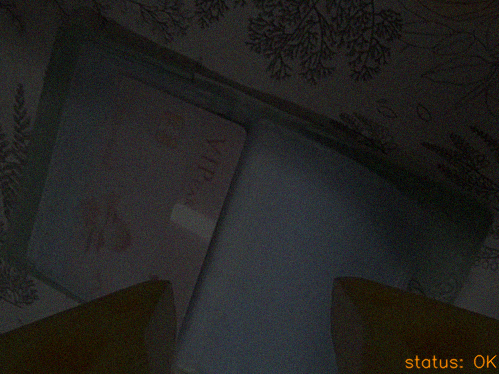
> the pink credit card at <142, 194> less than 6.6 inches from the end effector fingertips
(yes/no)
Yes
